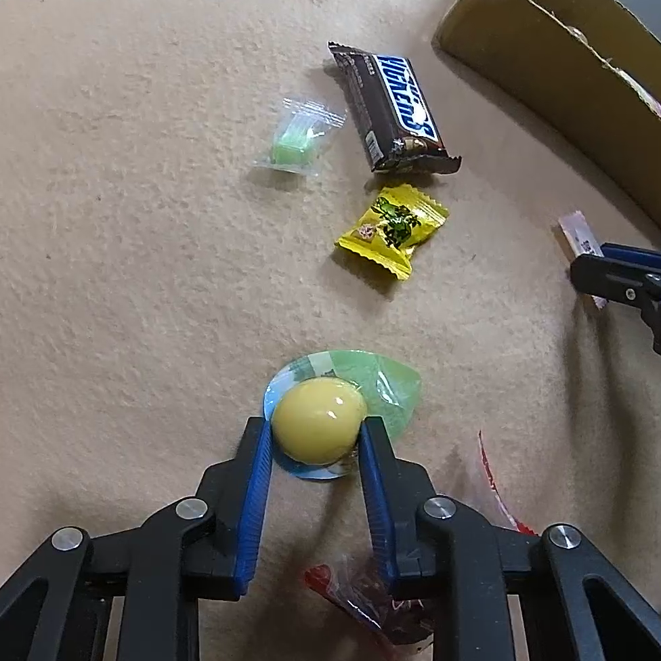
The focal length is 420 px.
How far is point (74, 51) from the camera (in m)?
0.14
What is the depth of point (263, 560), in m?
0.12
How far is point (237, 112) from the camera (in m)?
0.15
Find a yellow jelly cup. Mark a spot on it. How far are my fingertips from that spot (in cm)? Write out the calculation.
Where the fingertips would meet: pixel (314, 430), depth ~ 13.1 cm
Yellow jelly cup: pixel (320, 421), depth ~ 11.6 cm
Forward = object depth - fingertip depth = 11.6 - 13.1 = -1.5 cm
Right of the fingertips ~ 0.2 cm
Down from the fingertips ~ -0.6 cm
Distance = sqrt(forward**2 + right**2 + down**2) = sqrt((-1.5)**2 + 0.2**2 + (-0.6)**2) = 1.6 cm
